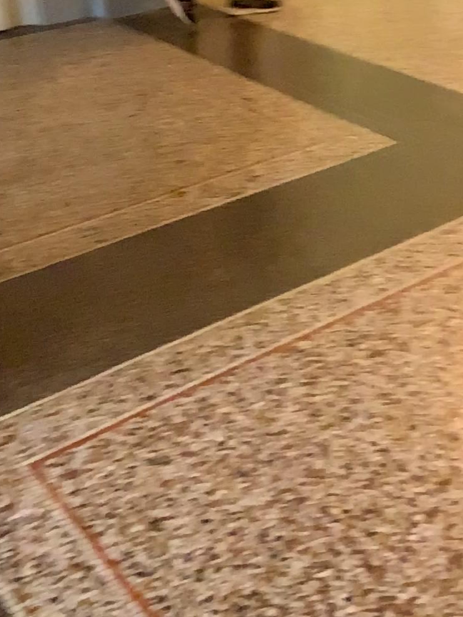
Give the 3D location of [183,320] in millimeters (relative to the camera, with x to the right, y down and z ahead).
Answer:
(-123, 30, 2618)

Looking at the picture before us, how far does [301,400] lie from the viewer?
7.63 ft

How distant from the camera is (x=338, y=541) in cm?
196

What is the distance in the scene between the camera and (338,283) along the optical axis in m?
2.73

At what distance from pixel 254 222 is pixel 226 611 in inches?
57.9

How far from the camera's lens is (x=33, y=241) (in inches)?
120

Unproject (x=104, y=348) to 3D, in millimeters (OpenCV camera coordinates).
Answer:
(-317, 98, 2528)

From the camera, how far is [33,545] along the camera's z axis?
1987mm

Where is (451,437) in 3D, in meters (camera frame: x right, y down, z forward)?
(0.47, 0.28, 2.19)

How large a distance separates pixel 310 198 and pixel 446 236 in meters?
0.48

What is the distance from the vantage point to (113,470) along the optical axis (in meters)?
2.16

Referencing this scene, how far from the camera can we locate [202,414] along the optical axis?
2.30m

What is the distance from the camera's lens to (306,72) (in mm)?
4235

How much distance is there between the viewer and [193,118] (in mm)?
3824
